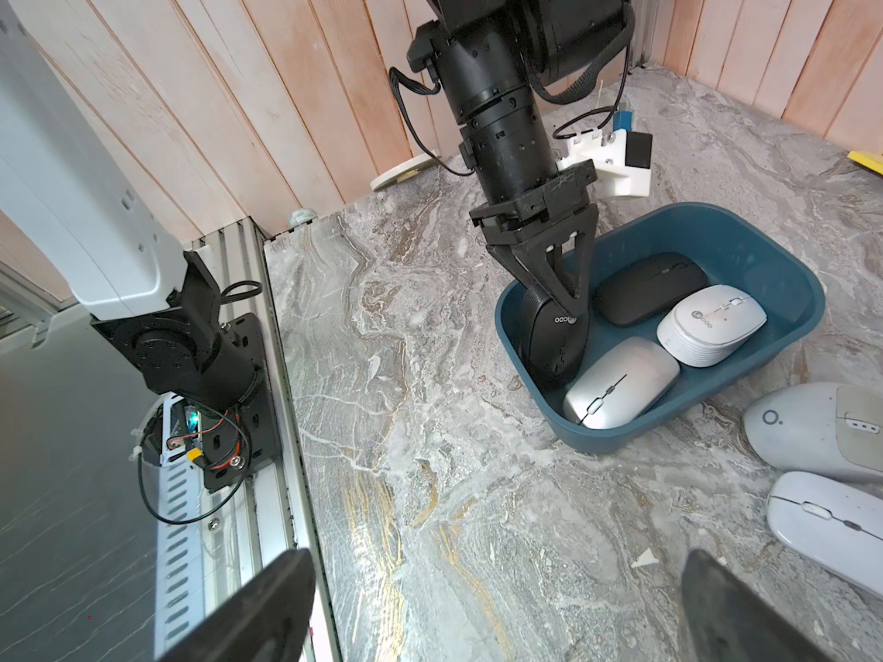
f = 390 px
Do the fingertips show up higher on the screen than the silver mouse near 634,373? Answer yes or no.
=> no
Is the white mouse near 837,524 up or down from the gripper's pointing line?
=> down
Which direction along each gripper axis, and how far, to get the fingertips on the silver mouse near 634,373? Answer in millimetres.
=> right 114 mm, down 82 mm, forward 229 mm
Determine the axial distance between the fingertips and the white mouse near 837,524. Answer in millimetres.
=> about 121 mm
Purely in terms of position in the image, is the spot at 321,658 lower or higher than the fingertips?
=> lower
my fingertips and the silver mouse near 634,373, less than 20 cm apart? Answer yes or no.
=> no
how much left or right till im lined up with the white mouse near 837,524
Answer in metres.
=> right 0.222 m
